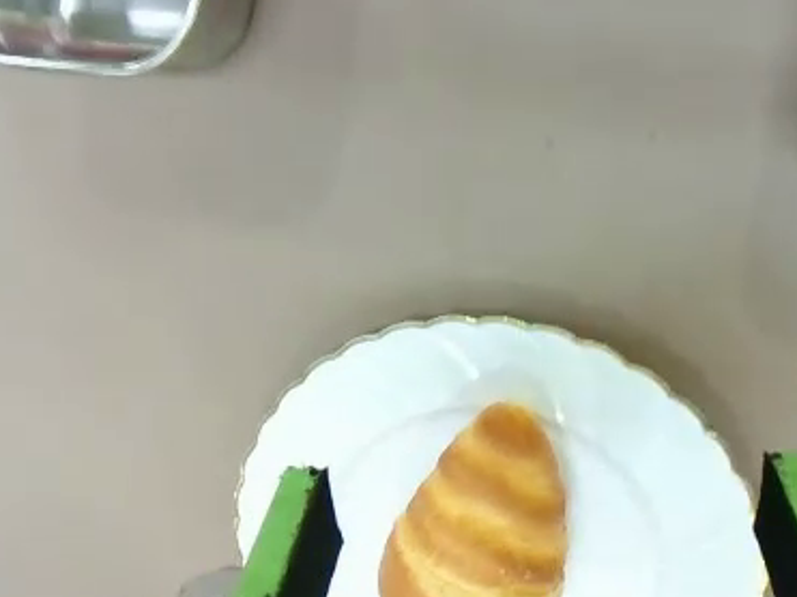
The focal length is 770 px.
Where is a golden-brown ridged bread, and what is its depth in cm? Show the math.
Pixel: (471, 574)
Endpoints: (385, 550), (566, 550)
Apparent size = 566 − 385 = 181 px
True size ≈ 6.8 cm
Distance from the camera = focal length × true size / apparent size = 770 × 6.8 / 181 = 28.9 cm
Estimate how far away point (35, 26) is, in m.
0.29
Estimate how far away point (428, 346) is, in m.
0.28
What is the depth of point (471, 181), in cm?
28.8
